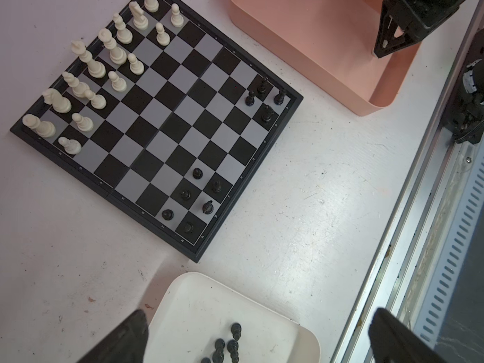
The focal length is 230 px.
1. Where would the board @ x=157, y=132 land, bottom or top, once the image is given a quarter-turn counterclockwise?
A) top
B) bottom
B
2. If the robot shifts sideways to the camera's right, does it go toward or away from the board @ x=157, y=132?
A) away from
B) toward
A
